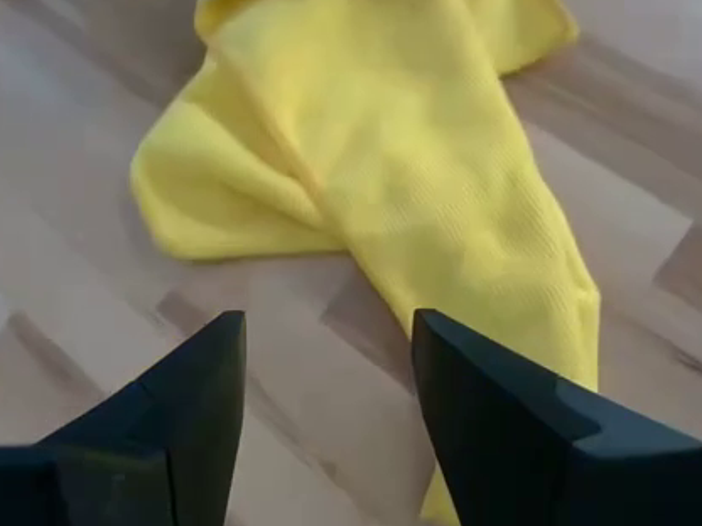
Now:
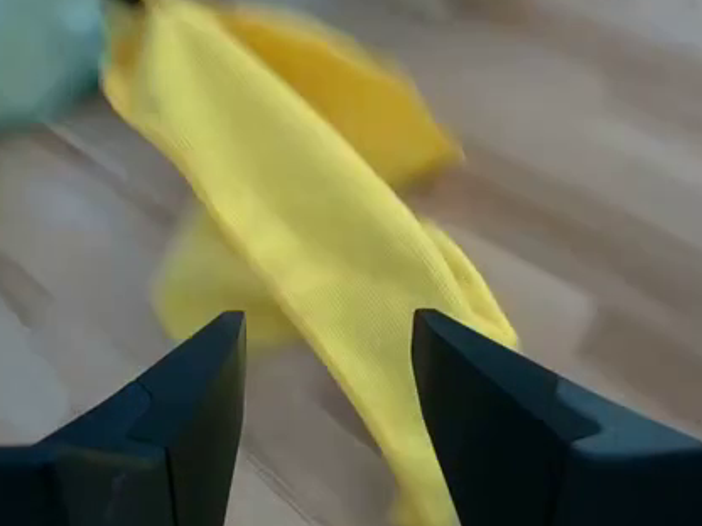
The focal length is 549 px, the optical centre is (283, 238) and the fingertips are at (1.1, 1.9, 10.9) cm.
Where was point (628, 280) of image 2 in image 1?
out of view
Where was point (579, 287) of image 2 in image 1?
[679, 208]
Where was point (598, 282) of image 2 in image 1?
[697, 199]
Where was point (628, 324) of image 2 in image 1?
out of view
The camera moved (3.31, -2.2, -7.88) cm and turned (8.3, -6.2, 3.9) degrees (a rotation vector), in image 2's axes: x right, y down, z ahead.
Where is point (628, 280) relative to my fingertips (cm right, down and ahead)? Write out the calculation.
Match in image 1: out of view, so can't triangulate
Depth ≈ 29.1 cm
Right of the camera ≈ 18.5 cm
Down from the camera ≈ 2.3 cm
From the fingertips = (right, down, depth) − fingertips = (18.5, 2.3, 29.1) − (1.1, 1.9, 10.9) = (17.4, 0.4, 18.2) cm
Between the fingers? no
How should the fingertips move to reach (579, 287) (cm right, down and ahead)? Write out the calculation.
Match in image 1: (679, 208)
Lens distortion: small
Without the rotation = (679, 208) rotated by (-8.3, 6.2, -3.9) degrees = (776, 257)
Disparity in x = 776 − 579 = 197 px
Pixels from centre = 776 − 283 = 493 px
Depth = (focal length × move right − pixels from centre × move ahead) ÷ disparity = (549 × 3.31 − 493 × (-7.88)) ÷ 197 = (1817.19 − (-3884.84)) ÷ 197 = 5702.03 ÷ 197 = 28.9 cm
Right of the camera = (x − centre x) × depth ÷ focal length = (579 − 283) × 28.9 ÷ 549 = 15.6 cm
Down from the camera = (y − centre y) × depth ÷ focal length = (287 − 238) × 28.9 ÷ 549 = 2.6 cm
From the fingertips = (right, down, depth) − fingertips = (15.6, 2.6, 28.9) − (1.1, 1.9, 10.9) = (14.5, 0.7, 18.0) cm
Between the fingers? no
